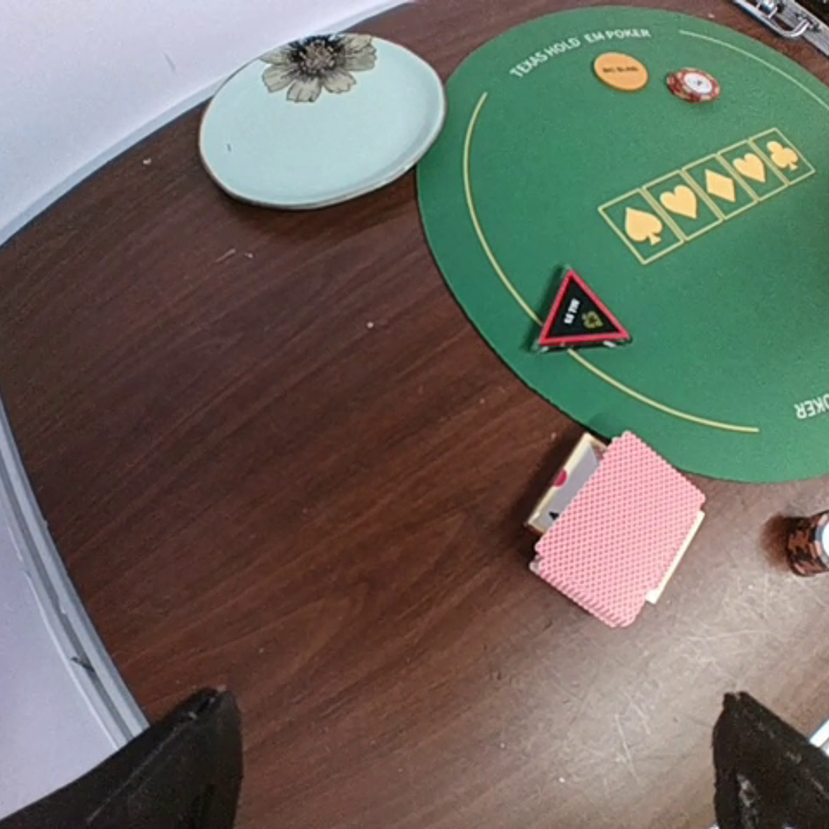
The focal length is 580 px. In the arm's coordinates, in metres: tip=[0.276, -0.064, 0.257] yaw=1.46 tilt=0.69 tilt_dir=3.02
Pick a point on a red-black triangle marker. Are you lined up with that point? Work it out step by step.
Red-black triangle marker: at (577, 323)
Going straight down, the gripper lands at: (468, 632)
Error right in the picture ≈ 0.071 m
Error up in the picture ≈ 0.193 m
Picture right, in the arm's axes = (cos(yaw), sin(yaw)) = (cos(1.46), sin(1.46)) = (0.111, 0.994)
Picture up, in the arm's axes = (-sin(yaw), cos(yaw)) = (-0.994, 0.111)
Move = error right × picture right + error up × picture up = 0.071 × (0.111, 0.994) + 0.193 × (-0.994, 0.111) = (-0.184, 0.092) m
New position = tip + move = (0.276, -0.064) + (-0.184, 0.092) = (0.092, 0.028) m
Length of the move = √((-0.184)² + 0.092²) = 0.206 m
Lined up (within 0.02 m)? 0.206 ≥ 0.02, so no
